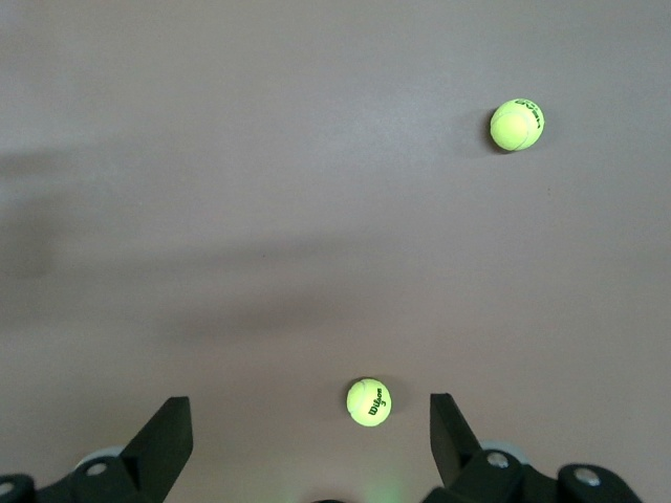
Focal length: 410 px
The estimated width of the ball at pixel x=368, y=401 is 6.8 cm.
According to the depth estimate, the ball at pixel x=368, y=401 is 60.0 cm from the camera.
